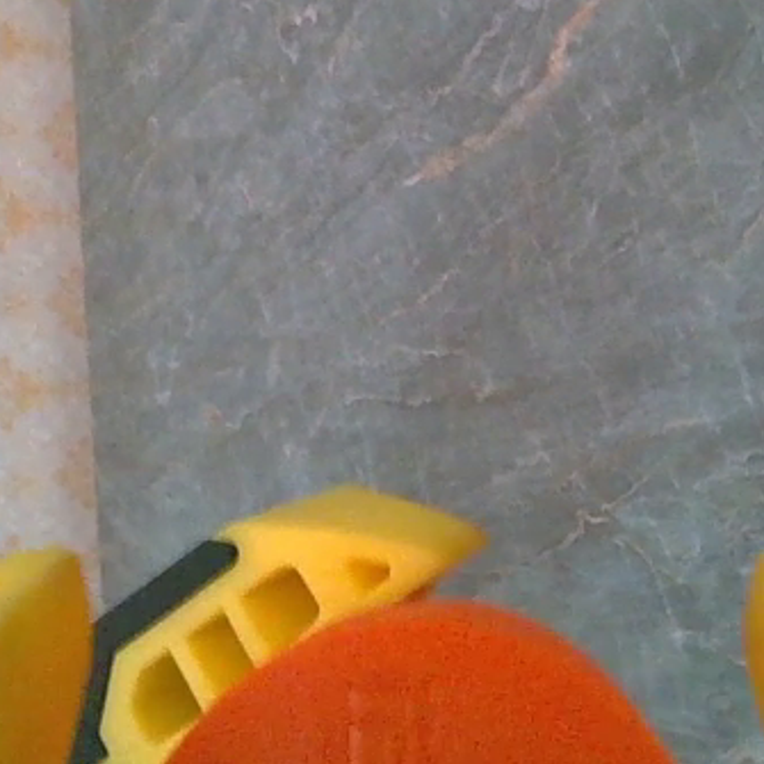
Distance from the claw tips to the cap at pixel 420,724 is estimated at 21 millimeters.
